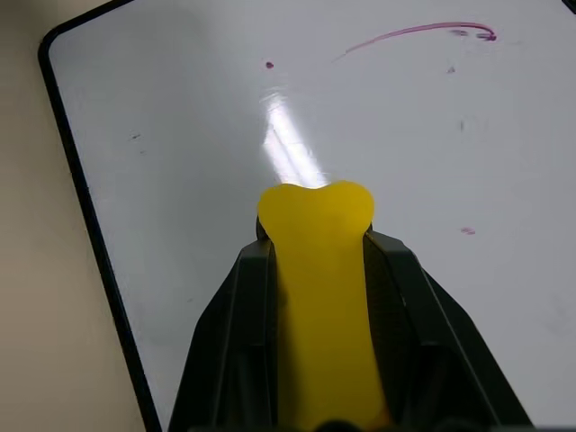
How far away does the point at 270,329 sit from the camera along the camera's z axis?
0.066 meters

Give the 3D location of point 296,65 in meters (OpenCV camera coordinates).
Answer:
(0.006, -0.072, 0.170)

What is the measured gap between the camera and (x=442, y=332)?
0.063 metres

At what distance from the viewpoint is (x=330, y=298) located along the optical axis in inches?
3.48

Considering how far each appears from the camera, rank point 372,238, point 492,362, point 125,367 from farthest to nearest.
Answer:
point 125,367 → point 372,238 → point 492,362

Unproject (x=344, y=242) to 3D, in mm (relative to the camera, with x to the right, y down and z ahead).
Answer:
(16, 7, 94)

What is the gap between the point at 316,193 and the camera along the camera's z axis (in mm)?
99

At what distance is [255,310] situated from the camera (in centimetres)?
6.7

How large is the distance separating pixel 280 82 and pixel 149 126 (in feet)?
0.211

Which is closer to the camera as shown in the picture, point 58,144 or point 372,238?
point 372,238

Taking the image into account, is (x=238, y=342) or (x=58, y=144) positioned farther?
(x=58, y=144)

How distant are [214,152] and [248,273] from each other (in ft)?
0.308

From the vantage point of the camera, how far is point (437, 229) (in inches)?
5.55

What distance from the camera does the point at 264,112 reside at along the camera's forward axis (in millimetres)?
163

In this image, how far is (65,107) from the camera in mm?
167

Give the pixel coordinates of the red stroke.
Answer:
(410, 31)

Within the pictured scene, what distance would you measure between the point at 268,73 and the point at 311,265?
114 mm

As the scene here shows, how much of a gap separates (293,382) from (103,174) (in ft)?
0.411
